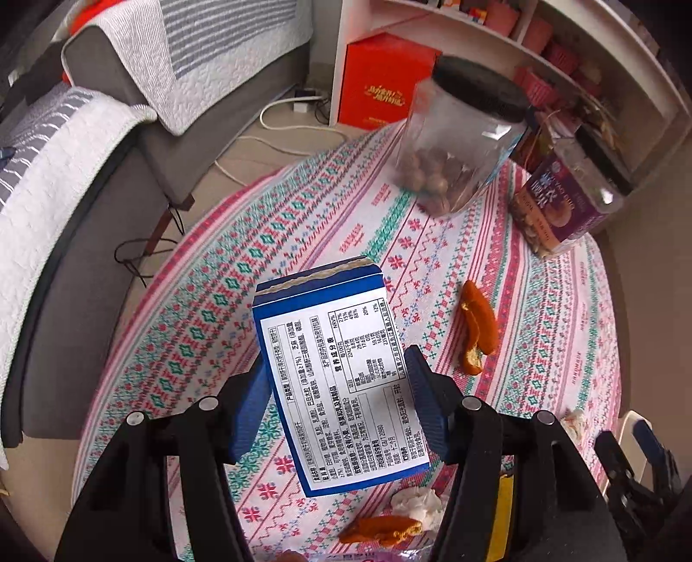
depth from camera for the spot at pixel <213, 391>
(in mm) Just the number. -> 183
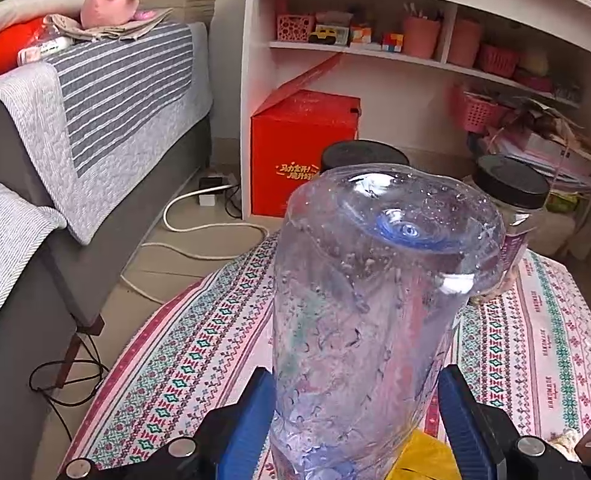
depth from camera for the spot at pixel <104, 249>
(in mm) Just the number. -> 695
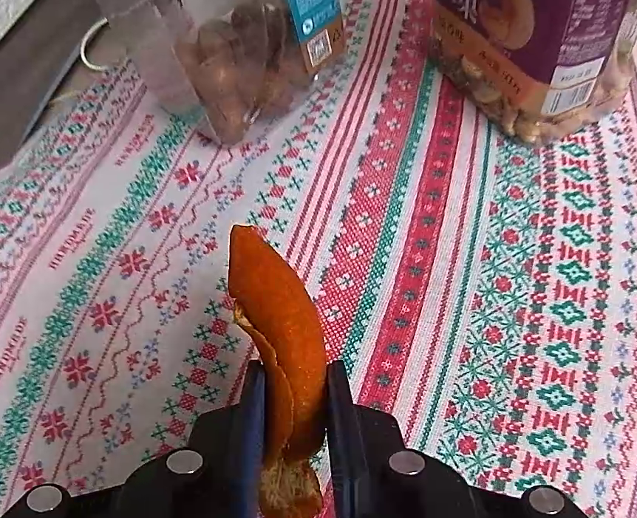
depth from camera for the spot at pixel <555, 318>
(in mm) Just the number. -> 169
